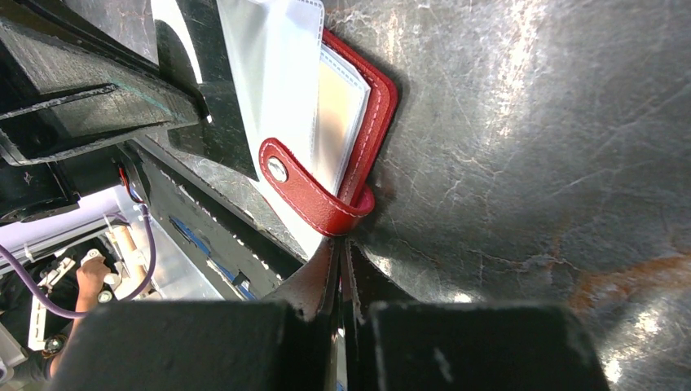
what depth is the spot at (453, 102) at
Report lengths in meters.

0.091 meters

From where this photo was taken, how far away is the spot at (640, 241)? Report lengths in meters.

0.073 meters

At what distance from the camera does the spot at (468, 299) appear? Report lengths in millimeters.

115 millimeters

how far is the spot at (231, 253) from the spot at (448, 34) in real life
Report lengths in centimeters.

25.7 centimeters

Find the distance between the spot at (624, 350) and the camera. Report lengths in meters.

0.084 meters

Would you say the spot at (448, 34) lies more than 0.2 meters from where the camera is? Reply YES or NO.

NO

